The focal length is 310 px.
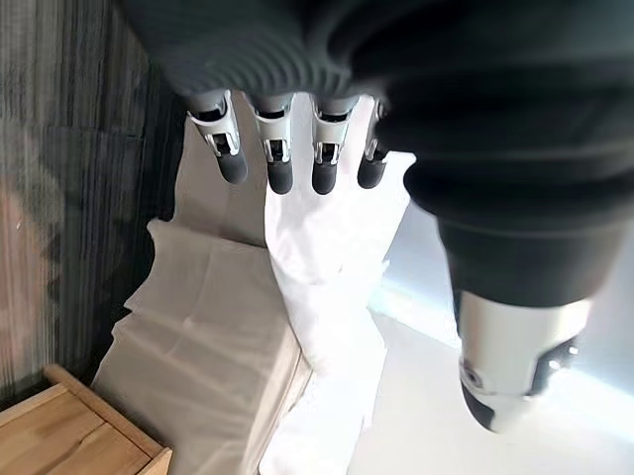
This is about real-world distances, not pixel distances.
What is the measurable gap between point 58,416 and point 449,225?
84.6 cm

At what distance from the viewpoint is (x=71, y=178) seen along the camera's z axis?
575 millimetres

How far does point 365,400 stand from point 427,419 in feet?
1.652

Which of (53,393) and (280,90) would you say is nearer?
(280,90)

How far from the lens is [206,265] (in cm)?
53.5

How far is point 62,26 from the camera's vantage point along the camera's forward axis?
18.08 inches

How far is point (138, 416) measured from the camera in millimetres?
685

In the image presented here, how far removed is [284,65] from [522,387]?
0.090m

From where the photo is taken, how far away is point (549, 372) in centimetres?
6.8

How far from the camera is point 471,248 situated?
6.1cm

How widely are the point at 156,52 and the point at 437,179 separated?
0.068 m

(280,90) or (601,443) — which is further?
(601,443)

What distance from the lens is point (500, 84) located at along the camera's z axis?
0.045 m

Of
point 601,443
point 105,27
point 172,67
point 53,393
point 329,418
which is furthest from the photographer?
point 601,443

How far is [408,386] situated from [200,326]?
3.551 feet

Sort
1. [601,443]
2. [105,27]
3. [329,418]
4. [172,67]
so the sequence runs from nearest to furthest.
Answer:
[172,67], [105,27], [329,418], [601,443]

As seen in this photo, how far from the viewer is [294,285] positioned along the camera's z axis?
43.2 centimetres

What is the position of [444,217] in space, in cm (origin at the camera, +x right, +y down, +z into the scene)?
(2.4, -0.7, 6.2)

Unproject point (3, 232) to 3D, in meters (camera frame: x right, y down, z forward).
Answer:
(-0.544, -0.037, 0.522)

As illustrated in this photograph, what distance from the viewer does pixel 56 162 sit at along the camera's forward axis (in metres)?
0.541

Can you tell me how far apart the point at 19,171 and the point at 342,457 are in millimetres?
908

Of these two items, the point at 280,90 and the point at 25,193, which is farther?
the point at 25,193

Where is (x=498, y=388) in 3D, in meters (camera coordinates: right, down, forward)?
(0.042, 0.032, 0.074)
